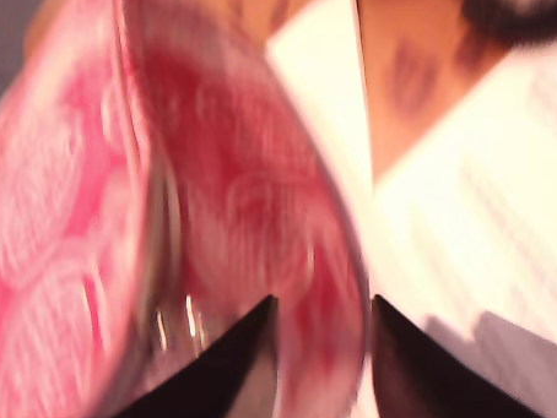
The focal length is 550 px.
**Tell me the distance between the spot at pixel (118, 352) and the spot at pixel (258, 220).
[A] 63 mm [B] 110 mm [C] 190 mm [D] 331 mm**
[A]

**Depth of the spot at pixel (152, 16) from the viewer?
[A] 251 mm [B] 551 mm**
[A]

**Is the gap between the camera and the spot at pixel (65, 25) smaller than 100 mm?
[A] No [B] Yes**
[A]

